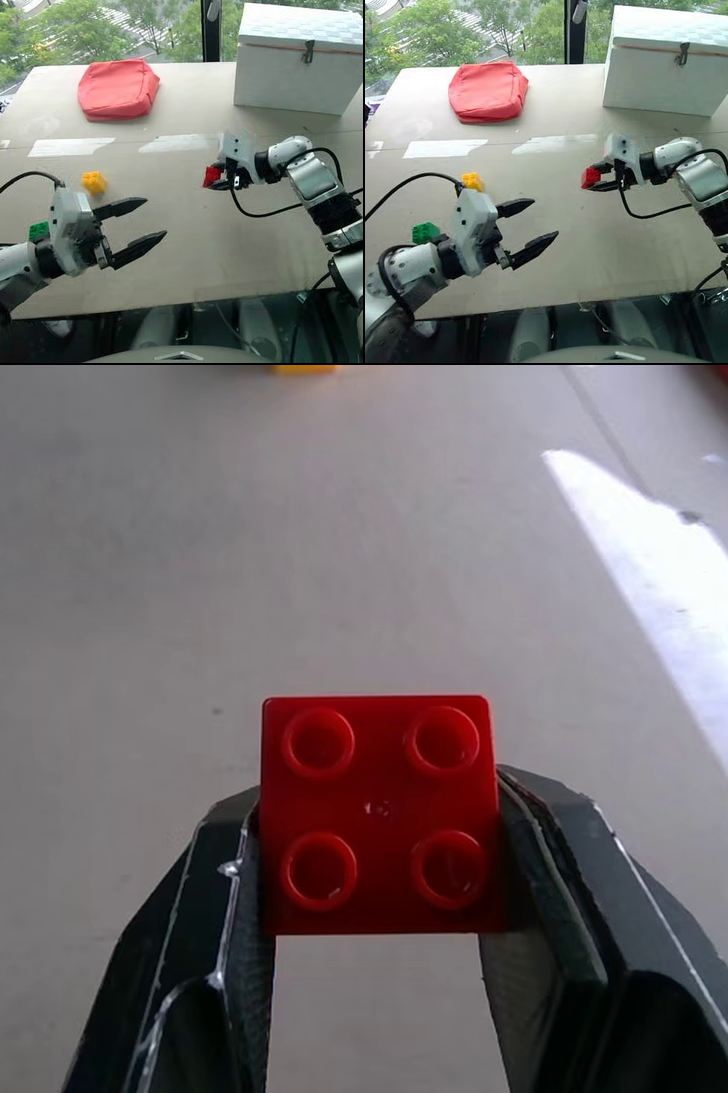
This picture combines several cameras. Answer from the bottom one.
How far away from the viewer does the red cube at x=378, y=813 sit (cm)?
8 centimetres

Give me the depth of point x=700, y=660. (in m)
0.22 metres

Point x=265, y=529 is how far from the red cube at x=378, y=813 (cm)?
17 centimetres

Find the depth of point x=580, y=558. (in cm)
24 centimetres

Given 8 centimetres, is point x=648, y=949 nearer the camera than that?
yes

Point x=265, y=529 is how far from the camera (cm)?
22 centimetres

